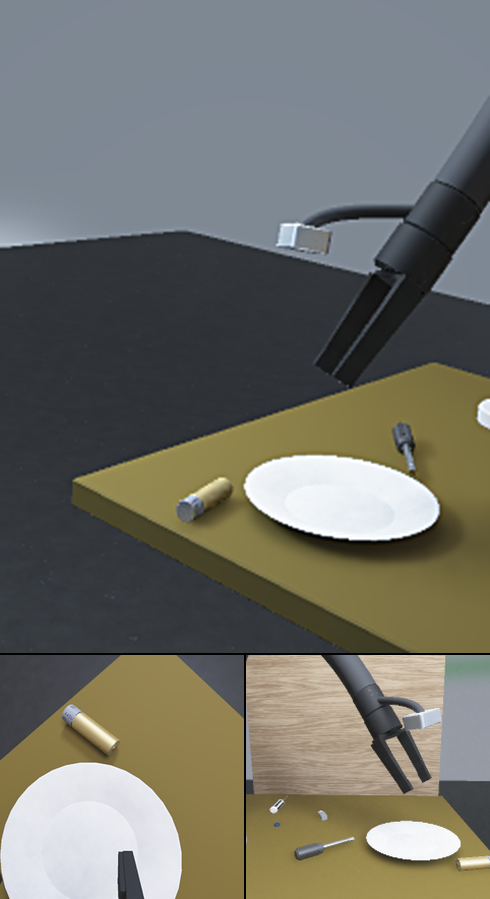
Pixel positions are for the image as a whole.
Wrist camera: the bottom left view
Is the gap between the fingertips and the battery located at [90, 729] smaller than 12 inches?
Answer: Yes.
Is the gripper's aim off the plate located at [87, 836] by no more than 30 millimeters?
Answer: No.
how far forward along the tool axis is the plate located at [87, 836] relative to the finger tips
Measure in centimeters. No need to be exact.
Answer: 11
